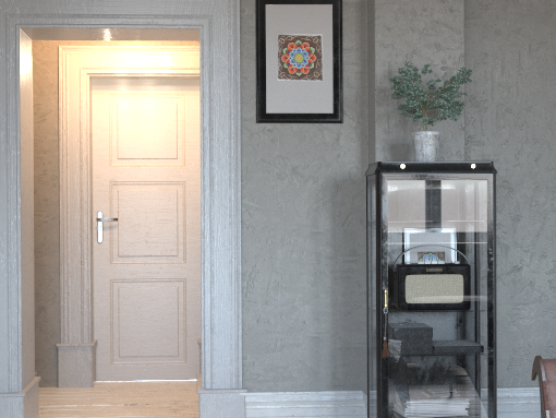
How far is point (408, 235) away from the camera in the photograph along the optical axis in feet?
14.8

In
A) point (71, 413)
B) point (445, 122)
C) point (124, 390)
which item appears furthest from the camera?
point (124, 390)

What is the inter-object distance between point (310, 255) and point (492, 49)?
4.82 feet

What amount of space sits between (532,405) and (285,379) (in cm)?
133

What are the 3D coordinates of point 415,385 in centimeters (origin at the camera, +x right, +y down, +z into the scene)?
(64, 83, 452)

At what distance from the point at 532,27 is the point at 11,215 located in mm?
2925

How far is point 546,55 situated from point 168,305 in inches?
128

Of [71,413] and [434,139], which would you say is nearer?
[434,139]

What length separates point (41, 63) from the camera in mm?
6757

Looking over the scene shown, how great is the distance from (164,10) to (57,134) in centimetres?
206

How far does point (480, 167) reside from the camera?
4.55 meters

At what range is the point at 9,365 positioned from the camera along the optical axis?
4.95 meters

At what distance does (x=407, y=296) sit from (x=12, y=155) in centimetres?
213

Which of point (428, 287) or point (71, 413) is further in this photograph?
point (71, 413)

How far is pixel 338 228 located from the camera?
511cm

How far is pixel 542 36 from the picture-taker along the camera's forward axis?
205 inches

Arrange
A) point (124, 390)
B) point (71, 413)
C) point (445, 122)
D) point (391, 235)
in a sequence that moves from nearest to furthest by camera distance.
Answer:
point (391, 235) → point (445, 122) → point (71, 413) → point (124, 390)

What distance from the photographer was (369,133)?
5.10 m

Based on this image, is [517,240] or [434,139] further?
[517,240]

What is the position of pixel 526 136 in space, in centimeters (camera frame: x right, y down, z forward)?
(133, -38, 519)

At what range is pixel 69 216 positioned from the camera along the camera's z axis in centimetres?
677

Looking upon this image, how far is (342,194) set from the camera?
16.8 feet

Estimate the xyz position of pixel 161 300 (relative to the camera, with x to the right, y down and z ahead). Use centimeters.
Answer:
(-84, 67, 700)
